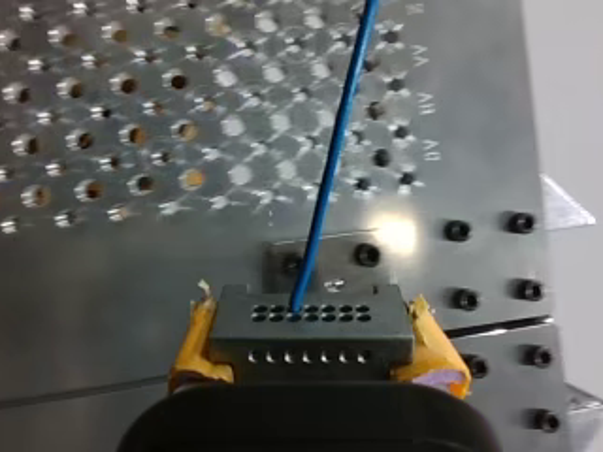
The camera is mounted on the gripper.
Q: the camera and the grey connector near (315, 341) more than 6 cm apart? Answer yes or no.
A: yes
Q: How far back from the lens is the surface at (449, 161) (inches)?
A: Somewhere near 9.7 in.
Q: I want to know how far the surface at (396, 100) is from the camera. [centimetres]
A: It's about 24.3 cm away.
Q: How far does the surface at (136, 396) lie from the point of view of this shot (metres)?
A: The camera is 0.229 m from the surface at (136, 396).
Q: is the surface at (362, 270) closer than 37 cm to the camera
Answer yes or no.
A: yes
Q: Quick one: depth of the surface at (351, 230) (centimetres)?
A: I'd estimate 24.1 cm.
